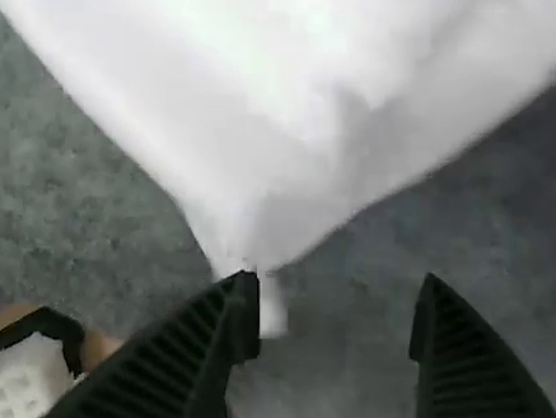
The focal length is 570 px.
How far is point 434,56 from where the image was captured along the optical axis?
14.3 cm

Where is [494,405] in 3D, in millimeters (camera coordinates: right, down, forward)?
(33, 30, 88)

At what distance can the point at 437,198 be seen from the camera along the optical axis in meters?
0.16

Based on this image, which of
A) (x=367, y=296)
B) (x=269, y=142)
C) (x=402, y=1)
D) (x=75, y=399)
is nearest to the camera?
(x=75, y=399)

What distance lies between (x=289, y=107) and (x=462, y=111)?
0.05 metres

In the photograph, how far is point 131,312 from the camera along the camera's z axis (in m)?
0.19

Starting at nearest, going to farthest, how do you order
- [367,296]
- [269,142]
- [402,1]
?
[402,1] < [269,142] < [367,296]

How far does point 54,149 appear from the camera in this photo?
165mm

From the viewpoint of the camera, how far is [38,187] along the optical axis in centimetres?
17.2

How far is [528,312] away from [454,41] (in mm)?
93

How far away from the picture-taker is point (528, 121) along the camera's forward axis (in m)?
0.15

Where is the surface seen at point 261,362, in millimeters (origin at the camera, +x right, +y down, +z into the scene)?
(-6, 53, 200)

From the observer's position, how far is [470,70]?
0.473ft

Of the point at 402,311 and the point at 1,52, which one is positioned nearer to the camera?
the point at 1,52

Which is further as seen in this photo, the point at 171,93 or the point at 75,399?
the point at 171,93

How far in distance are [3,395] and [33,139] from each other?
3.45 inches

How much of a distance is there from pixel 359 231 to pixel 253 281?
5.4cm

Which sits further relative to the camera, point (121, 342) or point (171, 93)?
point (121, 342)

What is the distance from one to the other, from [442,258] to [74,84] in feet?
0.38

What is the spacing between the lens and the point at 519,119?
15.0 cm

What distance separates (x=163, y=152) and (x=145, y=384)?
0.268 ft

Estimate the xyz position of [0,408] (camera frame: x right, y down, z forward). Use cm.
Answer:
(-9.2, 6.6, 19.5)

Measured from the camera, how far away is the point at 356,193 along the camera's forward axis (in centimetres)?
16.5
